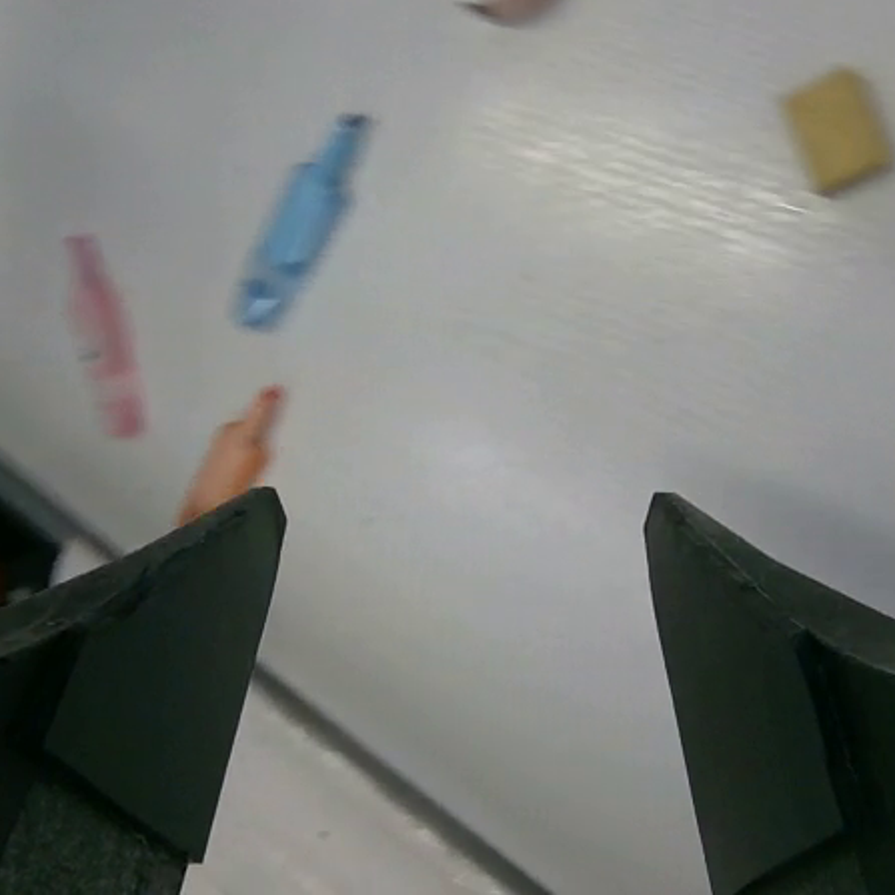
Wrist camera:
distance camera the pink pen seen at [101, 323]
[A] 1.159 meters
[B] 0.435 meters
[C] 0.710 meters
B
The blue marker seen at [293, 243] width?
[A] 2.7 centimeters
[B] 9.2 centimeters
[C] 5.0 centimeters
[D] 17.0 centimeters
A
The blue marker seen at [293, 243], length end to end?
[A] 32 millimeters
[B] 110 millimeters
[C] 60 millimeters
B
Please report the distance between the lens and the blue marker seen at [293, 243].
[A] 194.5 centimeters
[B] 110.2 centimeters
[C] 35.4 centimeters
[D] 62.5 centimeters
C
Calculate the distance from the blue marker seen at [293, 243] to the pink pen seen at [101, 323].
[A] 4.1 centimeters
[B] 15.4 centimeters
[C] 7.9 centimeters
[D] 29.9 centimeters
B
